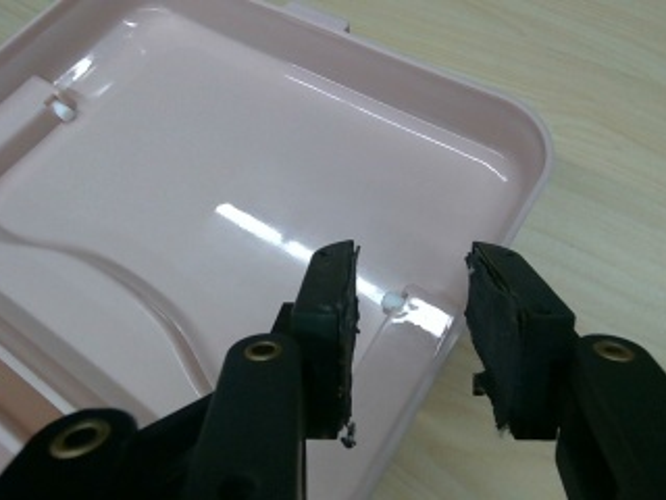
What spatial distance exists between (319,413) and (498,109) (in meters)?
0.122

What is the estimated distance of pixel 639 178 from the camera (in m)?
0.230

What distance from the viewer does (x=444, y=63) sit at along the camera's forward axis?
0.279 meters

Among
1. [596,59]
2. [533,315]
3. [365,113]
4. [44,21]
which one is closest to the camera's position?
[533,315]

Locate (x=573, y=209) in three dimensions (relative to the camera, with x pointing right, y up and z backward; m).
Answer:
(0.130, 0.022, -0.233)

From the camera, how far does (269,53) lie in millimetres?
196

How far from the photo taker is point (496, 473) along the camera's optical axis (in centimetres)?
20.6

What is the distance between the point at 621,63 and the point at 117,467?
1.015ft

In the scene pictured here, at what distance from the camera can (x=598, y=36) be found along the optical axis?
26.1cm

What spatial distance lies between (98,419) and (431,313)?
0.317 feet

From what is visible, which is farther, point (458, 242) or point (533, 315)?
point (458, 242)

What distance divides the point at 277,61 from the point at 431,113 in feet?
0.236

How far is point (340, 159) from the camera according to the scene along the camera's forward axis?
0.578ft

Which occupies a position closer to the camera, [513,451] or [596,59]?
[513,451]

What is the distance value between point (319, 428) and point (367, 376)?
0.056m

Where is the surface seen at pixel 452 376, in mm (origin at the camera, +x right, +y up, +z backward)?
(61, -63, -223)

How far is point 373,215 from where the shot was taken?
16.5 cm

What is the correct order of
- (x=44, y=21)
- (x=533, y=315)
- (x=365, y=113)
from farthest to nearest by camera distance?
(x=44, y=21)
(x=365, y=113)
(x=533, y=315)

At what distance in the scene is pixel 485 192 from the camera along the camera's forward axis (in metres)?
0.159

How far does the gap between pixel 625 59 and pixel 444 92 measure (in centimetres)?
17.0

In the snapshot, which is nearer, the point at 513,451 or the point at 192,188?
the point at 192,188

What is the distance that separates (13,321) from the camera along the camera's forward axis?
0.155 meters

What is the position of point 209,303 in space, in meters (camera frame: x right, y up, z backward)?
(-0.042, -0.018, -0.161)
